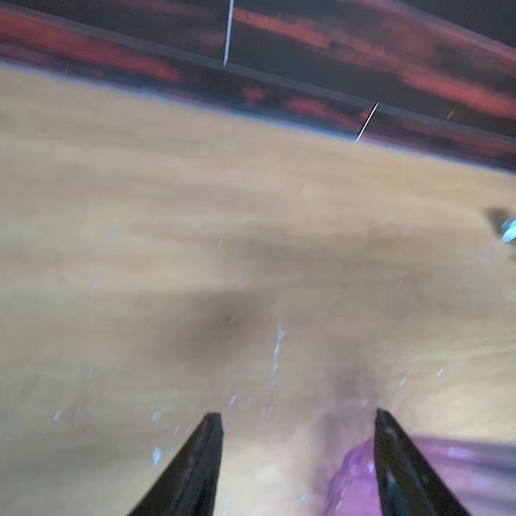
how far forward must the claw go to be level with the vase located at x=352, y=483
[centimetres] Digits only. 5.3
The vase located at x=352, y=483: how far above or below the gripper axis, as the wrist camera sees it in centimetres? 13.4 down
Should the TCP slide left or right to align with the vase located at x=352, y=483? right
